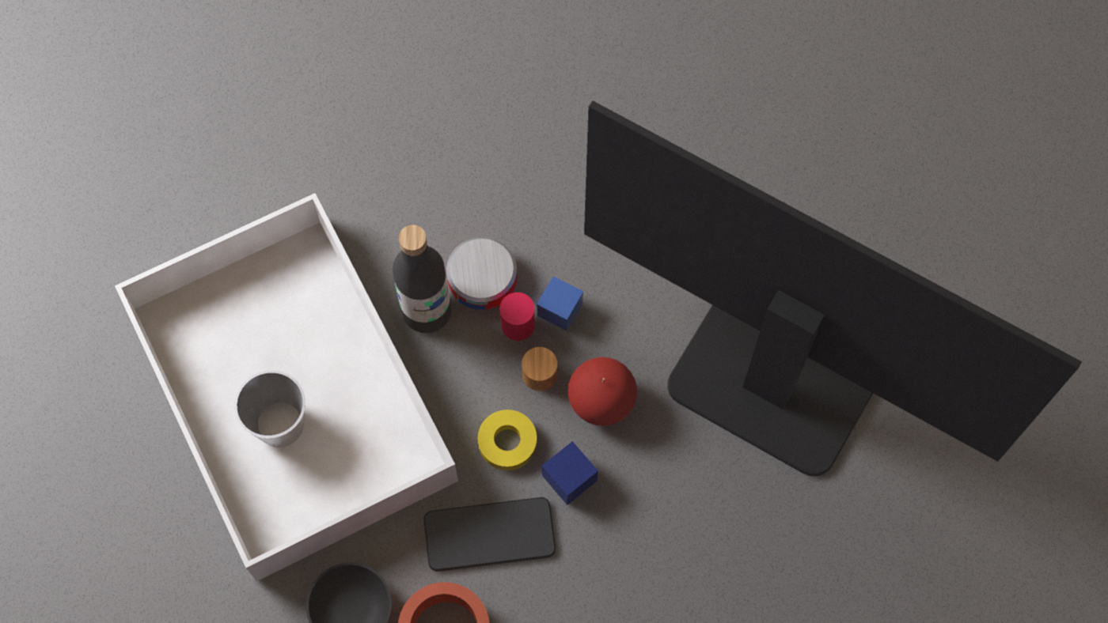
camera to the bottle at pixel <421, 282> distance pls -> 2.04m
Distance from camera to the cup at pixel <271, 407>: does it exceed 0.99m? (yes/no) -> yes
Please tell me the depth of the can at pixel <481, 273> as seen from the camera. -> 2.17m
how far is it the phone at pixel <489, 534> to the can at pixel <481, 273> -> 0.32m
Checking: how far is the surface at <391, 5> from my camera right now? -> 2.34m
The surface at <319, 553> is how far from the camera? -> 2.09m
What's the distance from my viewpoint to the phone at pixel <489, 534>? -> 2.08m
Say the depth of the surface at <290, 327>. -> 2.18m
